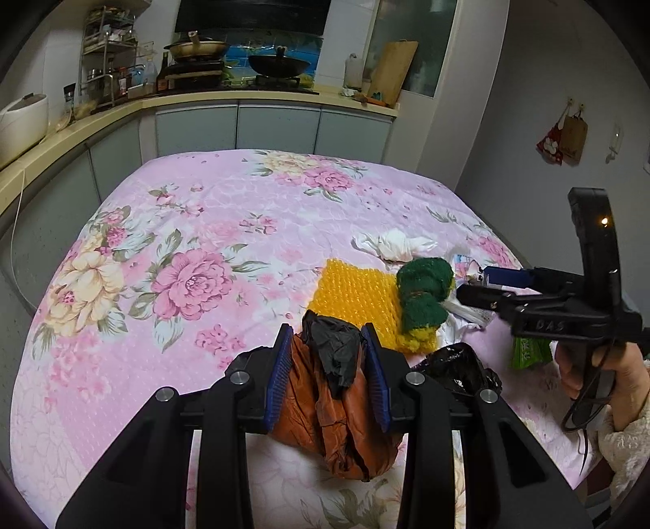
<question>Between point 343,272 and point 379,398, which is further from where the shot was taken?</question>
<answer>point 343,272</answer>
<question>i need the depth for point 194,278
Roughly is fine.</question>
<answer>198 mm</answer>
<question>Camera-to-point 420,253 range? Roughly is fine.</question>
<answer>277 mm</answer>
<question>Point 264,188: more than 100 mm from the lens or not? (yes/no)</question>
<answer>yes</answer>
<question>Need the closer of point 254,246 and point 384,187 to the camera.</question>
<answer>point 254,246</answer>
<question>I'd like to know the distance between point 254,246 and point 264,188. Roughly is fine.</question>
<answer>126 mm</answer>
